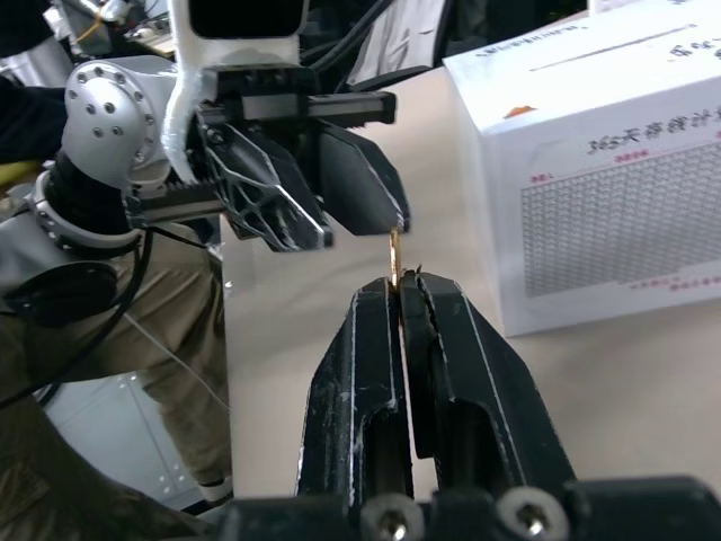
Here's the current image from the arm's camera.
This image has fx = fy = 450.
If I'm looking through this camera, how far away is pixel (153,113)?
239 mm
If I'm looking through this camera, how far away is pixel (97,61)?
238 mm
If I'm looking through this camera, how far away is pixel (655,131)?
220 mm
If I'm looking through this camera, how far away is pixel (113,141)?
247 mm
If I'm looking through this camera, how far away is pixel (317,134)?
166 mm
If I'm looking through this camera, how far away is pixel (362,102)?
193 mm
